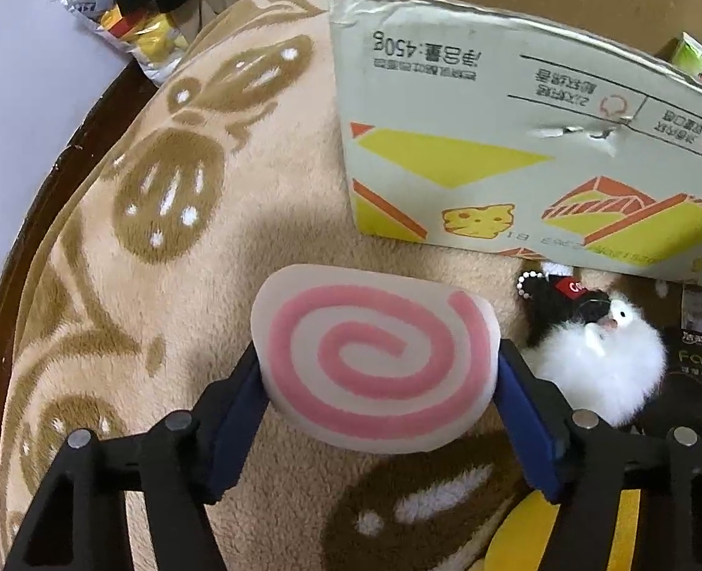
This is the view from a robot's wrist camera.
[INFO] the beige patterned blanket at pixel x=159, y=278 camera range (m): 0.188
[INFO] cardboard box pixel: x=508, y=146
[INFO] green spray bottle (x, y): no green spray bottle in this image
